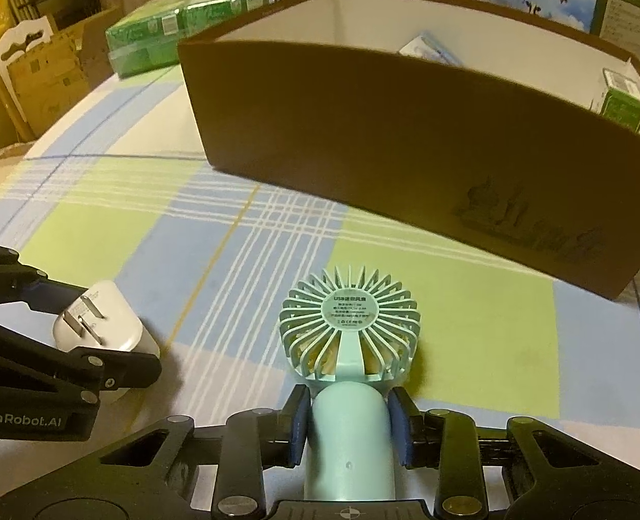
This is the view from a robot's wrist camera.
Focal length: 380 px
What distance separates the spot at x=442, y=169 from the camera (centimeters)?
Around 21.2cm.
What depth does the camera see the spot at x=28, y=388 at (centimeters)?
The depth is 9.6cm.
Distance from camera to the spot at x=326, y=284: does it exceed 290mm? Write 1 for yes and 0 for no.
0
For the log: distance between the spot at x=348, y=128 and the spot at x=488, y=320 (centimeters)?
Just about 14.2cm.
